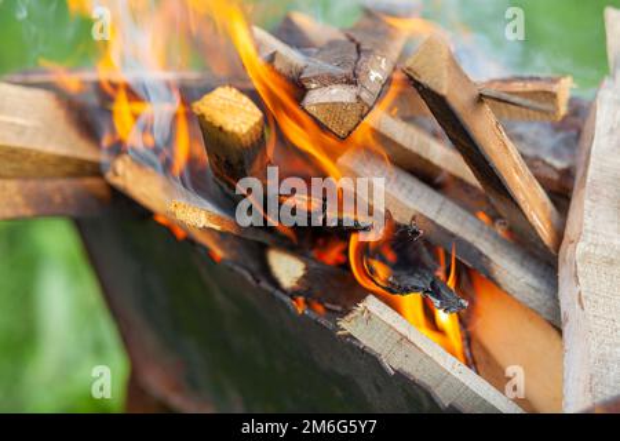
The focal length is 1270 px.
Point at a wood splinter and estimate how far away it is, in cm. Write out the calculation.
Position in the image: (484, 144)
Endpoints: (420, 47), (555, 251)
Span in the image = √((555 − 420)² + (251 − 47)²) = 245 px
Actual span ≈ 18.0 cm
Depth = focal length × actual span ÷ span in the image = 1270 × 18.0 ÷ 245 = 93.3 cm
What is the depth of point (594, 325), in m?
0.932
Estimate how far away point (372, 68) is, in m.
0.999
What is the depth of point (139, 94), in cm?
115.6
